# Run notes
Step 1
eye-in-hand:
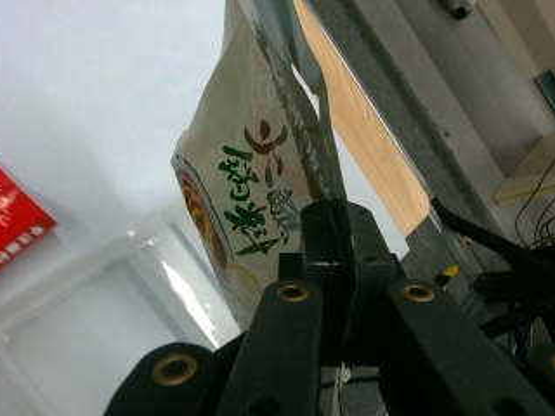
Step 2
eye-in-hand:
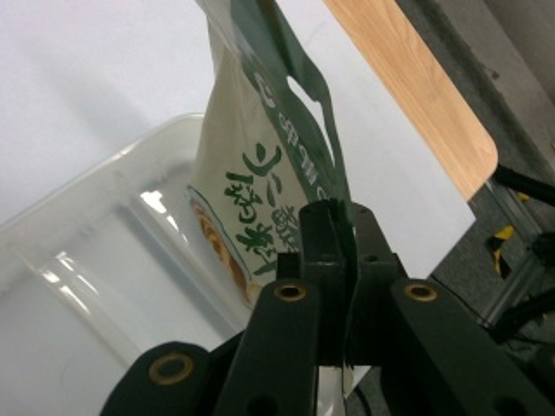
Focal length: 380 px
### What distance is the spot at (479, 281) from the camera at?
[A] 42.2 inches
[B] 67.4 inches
[A] 42.2 inches

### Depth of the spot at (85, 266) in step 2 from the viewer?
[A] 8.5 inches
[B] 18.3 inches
[A] 8.5 inches

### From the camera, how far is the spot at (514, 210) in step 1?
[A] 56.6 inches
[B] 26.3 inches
[A] 56.6 inches

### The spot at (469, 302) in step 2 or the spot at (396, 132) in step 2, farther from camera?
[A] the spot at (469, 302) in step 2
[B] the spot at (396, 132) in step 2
[A] the spot at (469, 302) in step 2

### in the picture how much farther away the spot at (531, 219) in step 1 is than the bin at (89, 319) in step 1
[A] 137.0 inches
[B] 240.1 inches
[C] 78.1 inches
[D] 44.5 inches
[D] 44.5 inches

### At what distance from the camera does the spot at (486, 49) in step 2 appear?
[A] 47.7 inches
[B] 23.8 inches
[A] 47.7 inches

